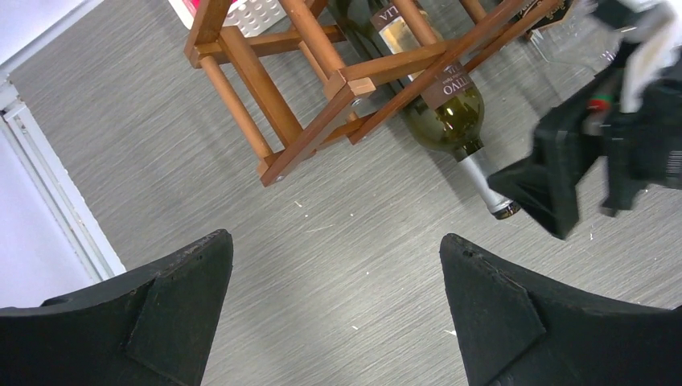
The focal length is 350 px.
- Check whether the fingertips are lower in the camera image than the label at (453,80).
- Yes.
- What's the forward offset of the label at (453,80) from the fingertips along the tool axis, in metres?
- About 0.189 m.
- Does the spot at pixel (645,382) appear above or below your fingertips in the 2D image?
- Below.
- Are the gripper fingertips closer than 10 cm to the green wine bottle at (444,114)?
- No.
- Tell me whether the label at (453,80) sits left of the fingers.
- No.
